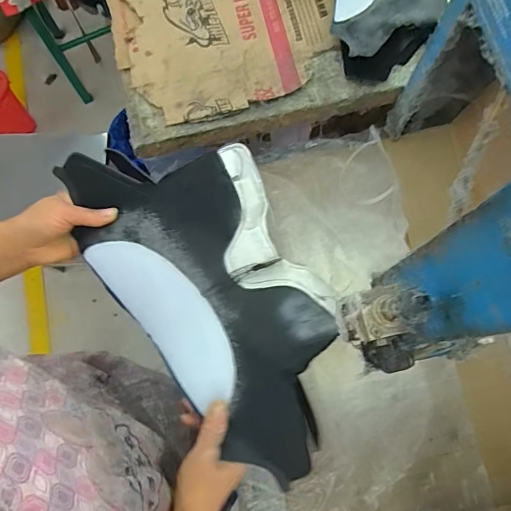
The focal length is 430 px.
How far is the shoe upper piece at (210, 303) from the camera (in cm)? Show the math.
Endpoints: (79, 153), (303, 478)
Real size: about 40.6 cm
Apparent size = sqrt((303 - 79)^2 + (478 - 153)^2) = 395 px
Distance = focal length * real size / apparent size = 430 * 40.6 / 395 = 44.2 cm
